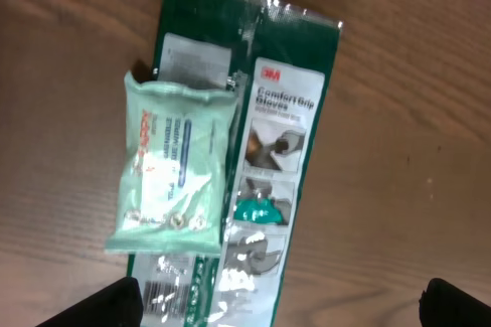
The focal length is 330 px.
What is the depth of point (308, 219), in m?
0.311
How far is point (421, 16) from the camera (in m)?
0.297
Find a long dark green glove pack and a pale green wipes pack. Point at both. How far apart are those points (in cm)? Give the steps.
Long dark green glove pack: at (253, 48), depth ≈ 25.0 cm
Pale green wipes pack: at (179, 116), depth ≈ 22.4 cm
Gap in the image plane ≈ 7.5 cm
Depth gap = 25.0 - 22.4 = 2.6 cm
Distance = sqrt(gap in the image plane^2 + depth gap^2) = sqrt(7.5^2 + 2.6^2) = 7.9 cm
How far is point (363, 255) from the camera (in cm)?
33.9
